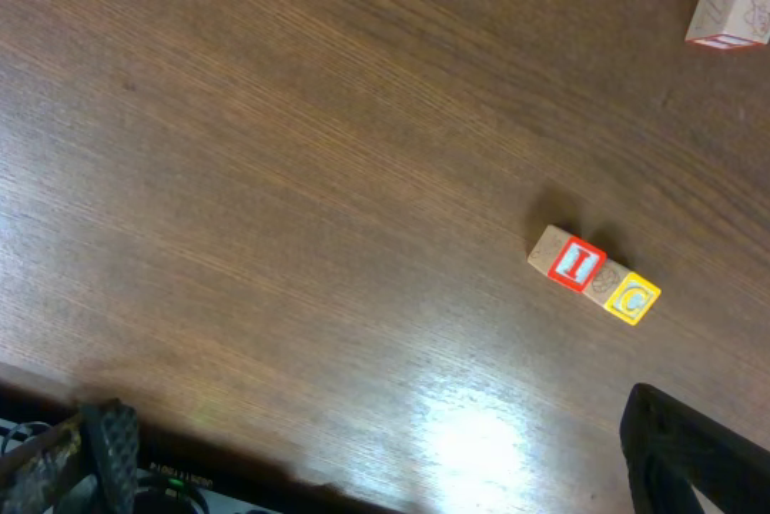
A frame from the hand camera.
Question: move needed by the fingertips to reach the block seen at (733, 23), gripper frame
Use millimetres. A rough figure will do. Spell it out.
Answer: right by two hundred seven millimetres, up by seventy-seven millimetres, forward by two hundred nineteen millimetres

